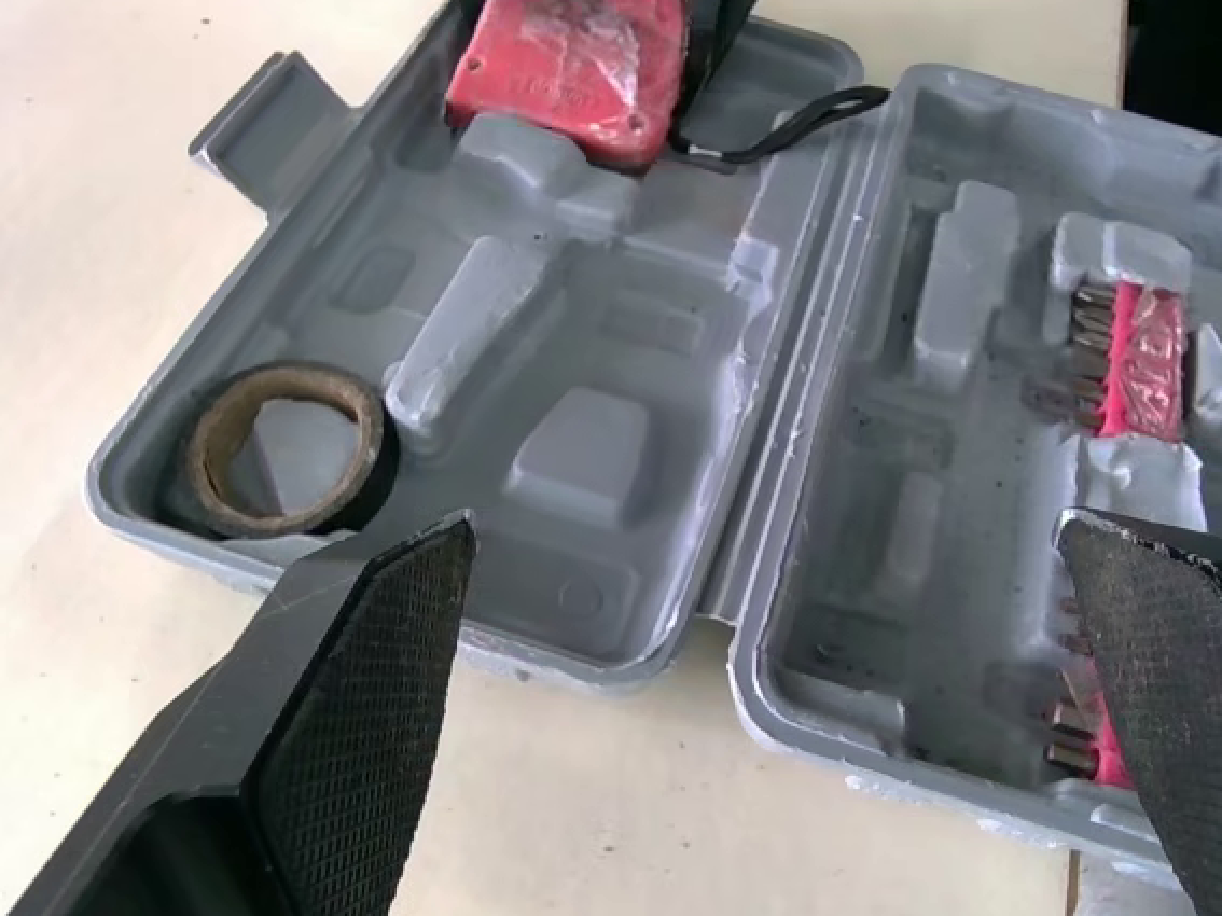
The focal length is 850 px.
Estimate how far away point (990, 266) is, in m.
0.212
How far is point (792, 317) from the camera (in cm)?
20.1
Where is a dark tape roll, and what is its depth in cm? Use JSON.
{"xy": [223, 423], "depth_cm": 17.8}
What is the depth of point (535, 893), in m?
0.149
